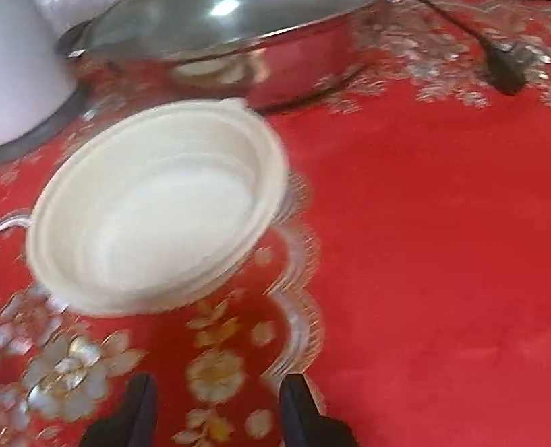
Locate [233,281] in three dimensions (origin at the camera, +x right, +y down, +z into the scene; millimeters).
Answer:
(-22, 30, 217)

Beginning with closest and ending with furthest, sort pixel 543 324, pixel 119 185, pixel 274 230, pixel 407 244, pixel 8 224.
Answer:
pixel 543 324, pixel 407 244, pixel 274 230, pixel 119 185, pixel 8 224

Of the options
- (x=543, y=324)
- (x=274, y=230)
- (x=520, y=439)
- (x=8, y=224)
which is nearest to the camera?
(x=520, y=439)

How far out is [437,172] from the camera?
243 mm

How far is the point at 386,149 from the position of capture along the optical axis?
26.2cm

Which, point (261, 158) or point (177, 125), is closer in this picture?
point (261, 158)

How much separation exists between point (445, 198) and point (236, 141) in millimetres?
126

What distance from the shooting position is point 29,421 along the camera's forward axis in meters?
0.18

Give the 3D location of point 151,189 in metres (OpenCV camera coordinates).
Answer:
(-0.081, -0.024, 0.267)

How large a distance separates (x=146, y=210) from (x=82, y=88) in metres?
0.23

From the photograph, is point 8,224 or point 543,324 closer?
point 543,324

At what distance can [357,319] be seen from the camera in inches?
7.55

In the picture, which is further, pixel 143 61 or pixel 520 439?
pixel 143 61

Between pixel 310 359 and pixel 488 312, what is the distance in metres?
0.09

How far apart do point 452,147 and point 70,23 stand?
875 mm

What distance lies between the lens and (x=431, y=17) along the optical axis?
38.1cm

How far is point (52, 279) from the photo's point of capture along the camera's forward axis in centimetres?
18.2

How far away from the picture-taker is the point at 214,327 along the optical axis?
201 mm

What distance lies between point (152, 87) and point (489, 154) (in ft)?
0.79

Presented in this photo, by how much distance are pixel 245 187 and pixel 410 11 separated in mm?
309

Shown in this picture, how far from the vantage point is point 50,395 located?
0.19 m

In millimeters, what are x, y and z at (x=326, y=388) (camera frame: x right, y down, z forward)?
(24, 71, 172)

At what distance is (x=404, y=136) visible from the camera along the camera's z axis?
0.27m
